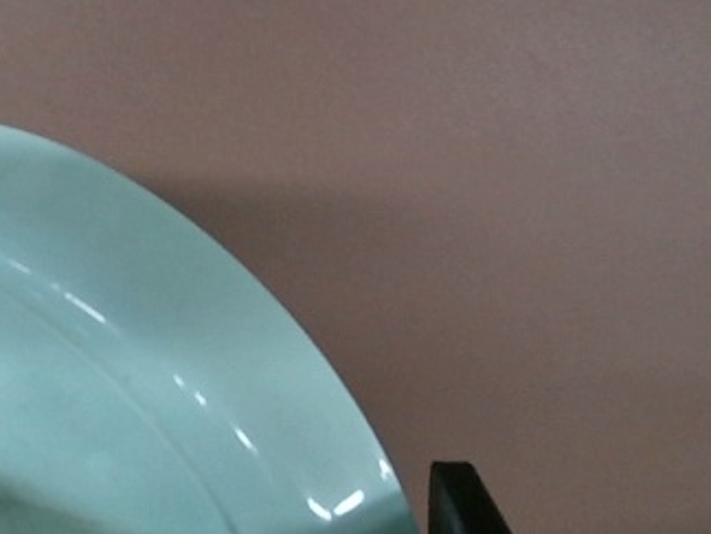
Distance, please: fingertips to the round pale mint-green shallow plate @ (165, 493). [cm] ~4cm.
